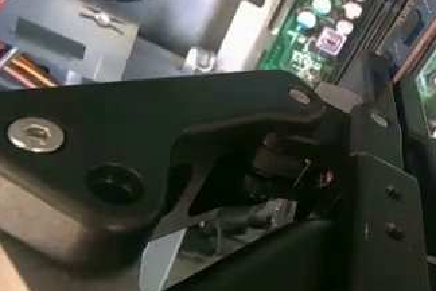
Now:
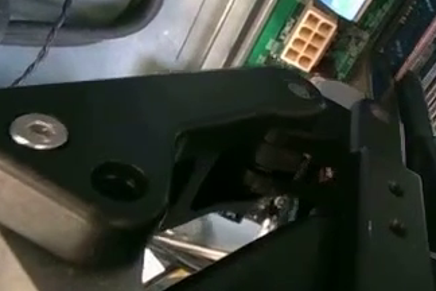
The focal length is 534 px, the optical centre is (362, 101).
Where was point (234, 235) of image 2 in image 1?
hidden
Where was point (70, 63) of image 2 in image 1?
out of view
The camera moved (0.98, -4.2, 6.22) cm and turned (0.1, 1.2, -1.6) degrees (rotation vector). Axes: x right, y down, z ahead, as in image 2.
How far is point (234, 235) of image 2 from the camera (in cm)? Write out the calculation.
Match in image 1: hidden, so can't triangulate
Estimated depth ≈ 22.7 cm
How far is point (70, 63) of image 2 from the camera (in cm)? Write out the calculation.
Match in image 1: out of view, so can't triangulate
Estimated depth ≈ 19.0 cm
